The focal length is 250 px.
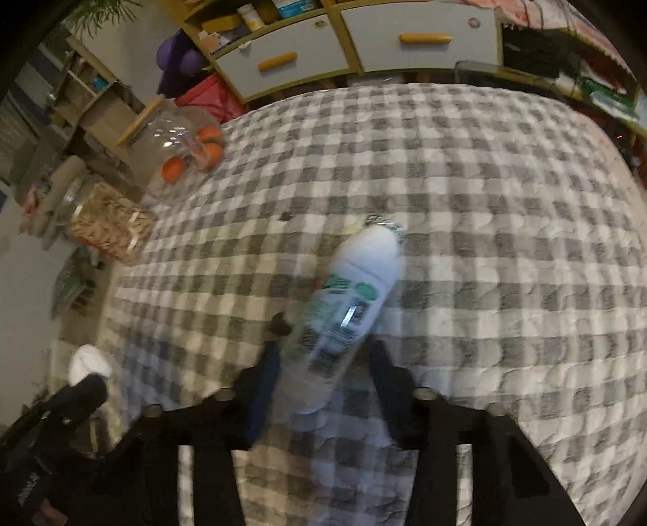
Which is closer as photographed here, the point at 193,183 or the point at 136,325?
the point at 136,325

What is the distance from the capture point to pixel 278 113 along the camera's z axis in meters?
0.26

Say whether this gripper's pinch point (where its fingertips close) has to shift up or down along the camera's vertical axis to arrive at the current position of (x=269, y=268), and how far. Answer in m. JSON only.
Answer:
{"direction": "up", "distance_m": 0.048}

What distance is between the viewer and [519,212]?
0.424 ft

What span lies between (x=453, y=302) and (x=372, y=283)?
54 millimetres

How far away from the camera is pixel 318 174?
0.20m

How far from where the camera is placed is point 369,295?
12.0 cm

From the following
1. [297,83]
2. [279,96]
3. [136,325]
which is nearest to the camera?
[136,325]

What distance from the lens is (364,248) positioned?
0.13 m

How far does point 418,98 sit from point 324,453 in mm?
323

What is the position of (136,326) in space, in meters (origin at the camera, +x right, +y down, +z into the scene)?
(-0.216, 0.048, 0.225)

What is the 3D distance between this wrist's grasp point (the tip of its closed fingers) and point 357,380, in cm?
2.6

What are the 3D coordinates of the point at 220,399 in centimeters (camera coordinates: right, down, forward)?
(-3.6, 3.9, 7.4)

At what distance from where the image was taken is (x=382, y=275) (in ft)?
0.40

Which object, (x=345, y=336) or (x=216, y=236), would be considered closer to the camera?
(x=345, y=336)

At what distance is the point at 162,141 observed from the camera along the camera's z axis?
0.21 metres

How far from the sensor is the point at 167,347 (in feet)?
0.64

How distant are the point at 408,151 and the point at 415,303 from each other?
5.04 inches

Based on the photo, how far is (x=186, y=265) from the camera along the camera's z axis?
21.9 centimetres

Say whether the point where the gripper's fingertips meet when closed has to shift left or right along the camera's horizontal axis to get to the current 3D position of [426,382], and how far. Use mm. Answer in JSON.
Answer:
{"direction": "right", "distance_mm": 55}

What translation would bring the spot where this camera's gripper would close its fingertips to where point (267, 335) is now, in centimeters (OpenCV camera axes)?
(-3.9, -0.3, 3.1)

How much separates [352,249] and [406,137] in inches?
5.35

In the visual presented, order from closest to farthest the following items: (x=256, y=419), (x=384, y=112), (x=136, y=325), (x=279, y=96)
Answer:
(x=256, y=419) → (x=384, y=112) → (x=136, y=325) → (x=279, y=96)

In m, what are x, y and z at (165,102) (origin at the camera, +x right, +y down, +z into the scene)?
(-0.187, -0.213, 0.188)

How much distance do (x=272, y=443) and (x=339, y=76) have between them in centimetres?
78.7

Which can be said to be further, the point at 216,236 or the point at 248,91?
the point at 248,91

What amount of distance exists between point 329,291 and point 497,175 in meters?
0.16
